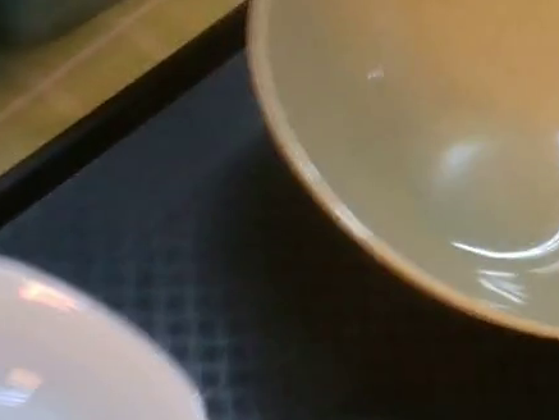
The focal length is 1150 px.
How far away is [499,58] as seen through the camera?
49.1cm

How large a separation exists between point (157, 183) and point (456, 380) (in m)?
0.14

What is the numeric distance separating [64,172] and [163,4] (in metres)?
0.11

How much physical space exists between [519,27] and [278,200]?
0.13 m

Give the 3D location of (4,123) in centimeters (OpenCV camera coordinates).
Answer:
(-10.5, -3.4, 47.9)

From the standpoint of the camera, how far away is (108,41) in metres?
0.51

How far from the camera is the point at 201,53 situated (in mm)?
505

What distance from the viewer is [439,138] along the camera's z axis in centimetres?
48.4

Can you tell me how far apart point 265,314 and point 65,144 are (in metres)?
0.10

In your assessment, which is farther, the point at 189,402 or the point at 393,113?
the point at 393,113

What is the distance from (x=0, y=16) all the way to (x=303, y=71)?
129mm

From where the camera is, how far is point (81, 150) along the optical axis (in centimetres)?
46.6

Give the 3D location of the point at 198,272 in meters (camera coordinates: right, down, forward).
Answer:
(-0.030, 0.023, 0.444)

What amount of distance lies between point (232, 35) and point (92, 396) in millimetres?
187

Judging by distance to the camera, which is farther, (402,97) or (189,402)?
(402,97)

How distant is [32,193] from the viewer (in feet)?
1.49

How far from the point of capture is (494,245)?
18.05 inches

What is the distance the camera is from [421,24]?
480 mm

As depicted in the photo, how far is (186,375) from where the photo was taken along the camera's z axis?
1.371 feet

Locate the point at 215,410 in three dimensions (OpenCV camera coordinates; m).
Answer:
(-0.022, 0.070, 0.411)
